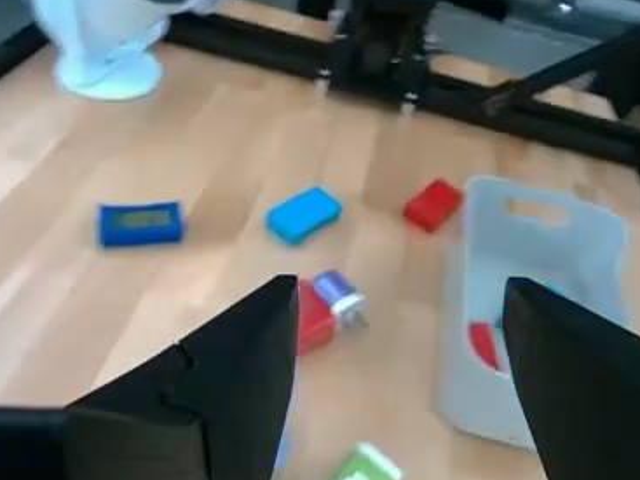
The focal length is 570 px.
which way to nudge the arm for the red plug block at (429, 210), left or right
Tell me briefly.
Right, as far as I can tell.

In the direction the fingers point, how far is the red plug block at (429, 210) ahead of the jaws? [centimeters] Tell me briefly.
40.6 cm ahead.

